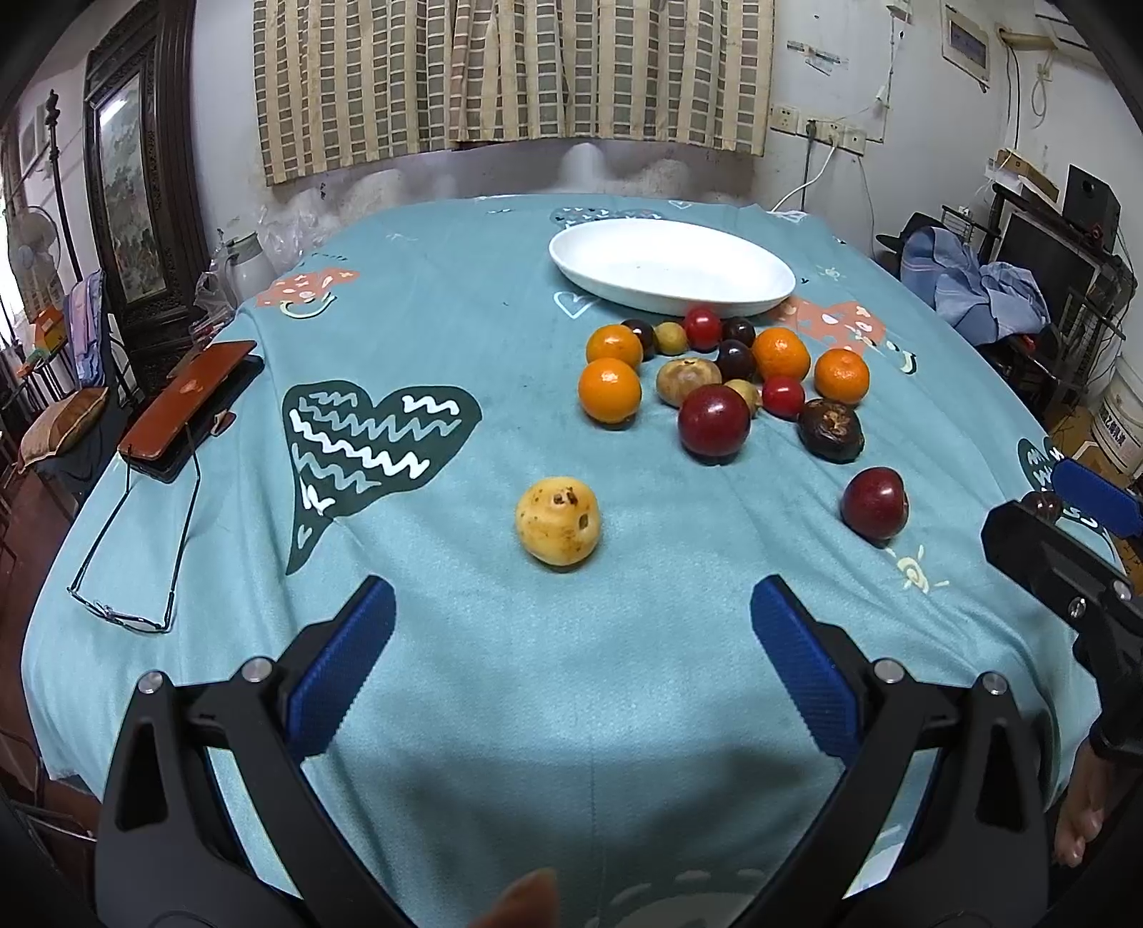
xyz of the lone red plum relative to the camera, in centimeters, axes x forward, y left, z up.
(18.4, -15.5, -2.4)

